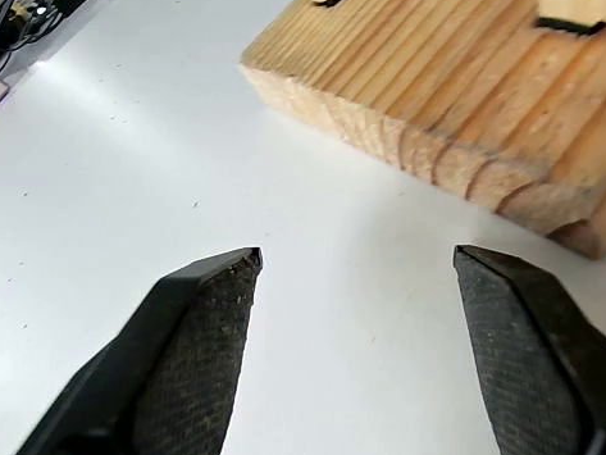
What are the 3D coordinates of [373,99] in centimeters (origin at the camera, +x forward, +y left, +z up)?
(12.4, -2.3, 4.1)

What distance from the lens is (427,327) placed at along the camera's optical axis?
9.5 centimetres

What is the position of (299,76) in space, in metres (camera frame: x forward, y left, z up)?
(0.153, 0.001, 0.059)

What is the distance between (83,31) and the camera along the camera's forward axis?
48.7 cm

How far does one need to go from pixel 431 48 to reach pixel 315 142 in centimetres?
5.6

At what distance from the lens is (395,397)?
0.089m

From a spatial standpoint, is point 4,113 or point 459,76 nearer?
point 459,76

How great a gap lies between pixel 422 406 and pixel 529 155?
63 millimetres

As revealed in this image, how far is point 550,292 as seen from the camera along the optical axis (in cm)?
6.3

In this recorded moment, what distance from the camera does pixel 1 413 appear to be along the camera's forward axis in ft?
0.530

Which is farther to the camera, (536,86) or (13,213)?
(13,213)

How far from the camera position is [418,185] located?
0.121 metres

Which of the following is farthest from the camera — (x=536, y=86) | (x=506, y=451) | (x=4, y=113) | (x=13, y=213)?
(x=4, y=113)

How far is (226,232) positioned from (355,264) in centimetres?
6.1

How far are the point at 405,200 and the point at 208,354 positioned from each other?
0.250 feet

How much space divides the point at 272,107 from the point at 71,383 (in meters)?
0.154

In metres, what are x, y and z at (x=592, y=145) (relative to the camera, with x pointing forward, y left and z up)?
(0.080, -0.064, 0.018)

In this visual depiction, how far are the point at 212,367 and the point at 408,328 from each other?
1.94 inches

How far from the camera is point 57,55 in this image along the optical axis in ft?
1.587

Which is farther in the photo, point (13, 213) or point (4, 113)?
point (4, 113)

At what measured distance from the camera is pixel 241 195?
16.4 cm

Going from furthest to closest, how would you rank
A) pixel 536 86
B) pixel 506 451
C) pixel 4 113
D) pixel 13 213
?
1. pixel 4 113
2. pixel 13 213
3. pixel 536 86
4. pixel 506 451

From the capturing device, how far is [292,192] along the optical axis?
0.149 m
